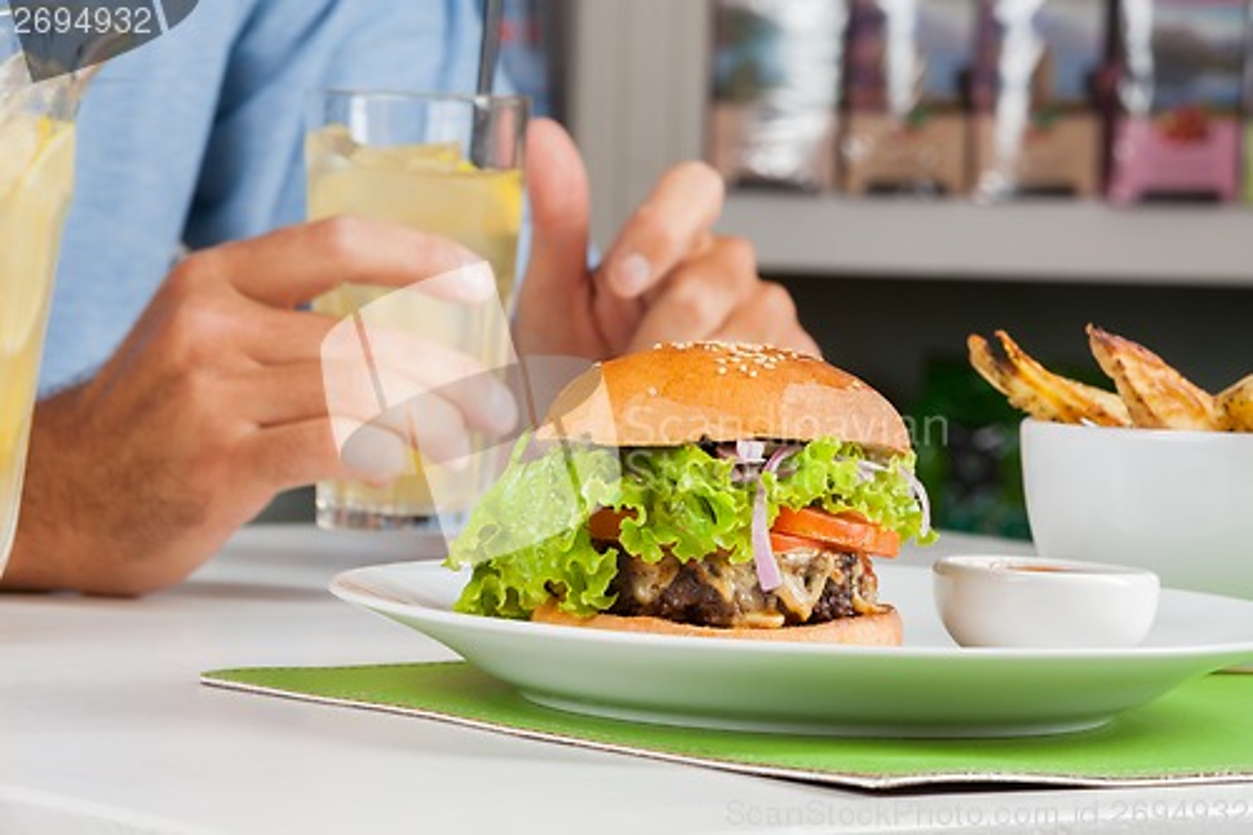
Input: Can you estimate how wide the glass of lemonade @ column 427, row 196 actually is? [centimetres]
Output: 7cm
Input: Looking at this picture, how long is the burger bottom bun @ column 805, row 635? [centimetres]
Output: 10cm
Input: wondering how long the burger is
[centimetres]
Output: 12cm
